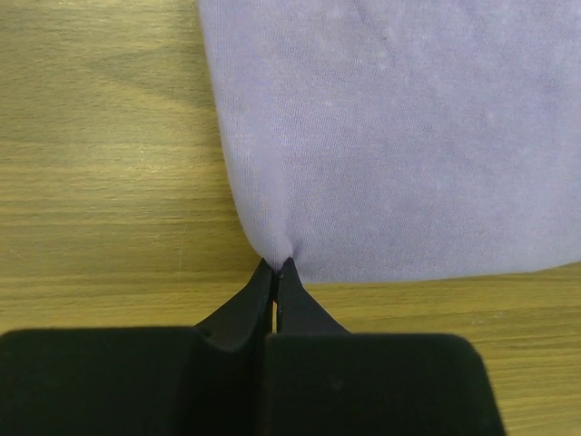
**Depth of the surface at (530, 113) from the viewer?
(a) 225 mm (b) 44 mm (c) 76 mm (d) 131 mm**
(d) 131 mm

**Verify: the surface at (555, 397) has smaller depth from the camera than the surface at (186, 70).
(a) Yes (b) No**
(b) No

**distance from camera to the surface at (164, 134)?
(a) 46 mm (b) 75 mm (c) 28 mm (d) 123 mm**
(d) 123 mm

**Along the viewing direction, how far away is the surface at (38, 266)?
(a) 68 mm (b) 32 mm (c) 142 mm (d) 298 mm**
(c) 142 mm

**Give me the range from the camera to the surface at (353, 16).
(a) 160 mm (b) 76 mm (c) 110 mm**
(c) 110 mm

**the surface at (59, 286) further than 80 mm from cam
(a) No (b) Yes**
(b) Yes

